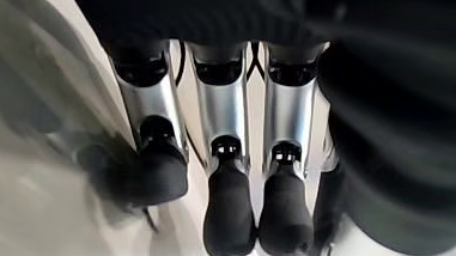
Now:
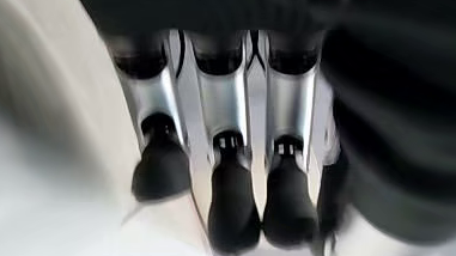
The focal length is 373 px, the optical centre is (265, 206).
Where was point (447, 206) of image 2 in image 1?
on the gripper
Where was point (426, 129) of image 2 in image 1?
on the gripper
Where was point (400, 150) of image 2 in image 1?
on the gripper
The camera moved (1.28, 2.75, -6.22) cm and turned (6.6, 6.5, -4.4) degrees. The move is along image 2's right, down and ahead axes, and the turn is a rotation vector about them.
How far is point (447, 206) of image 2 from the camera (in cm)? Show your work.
Same point in image 1: it moves with the camera, so can't triangulate
Depth ≈ 7.5 cm
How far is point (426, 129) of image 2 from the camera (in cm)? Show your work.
Same point in image 1: it moves with the camera, so can't triangulate
Depth ≈ 6.3 cm
